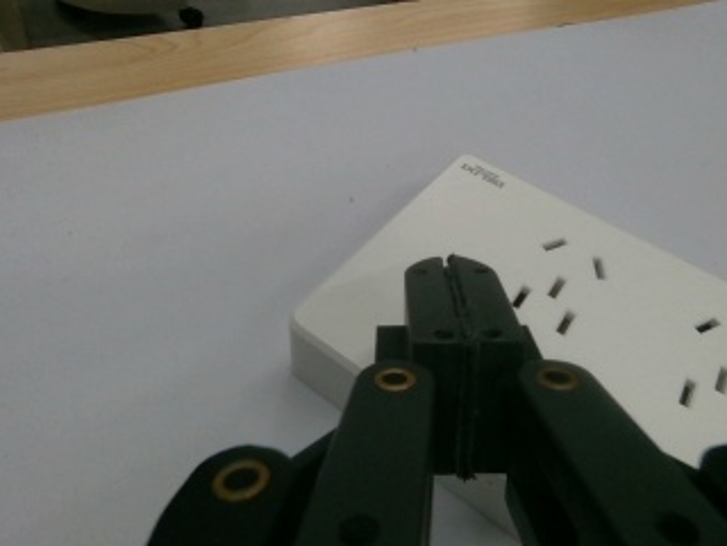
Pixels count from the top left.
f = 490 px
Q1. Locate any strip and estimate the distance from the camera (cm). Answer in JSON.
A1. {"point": [639, 331], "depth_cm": 12}

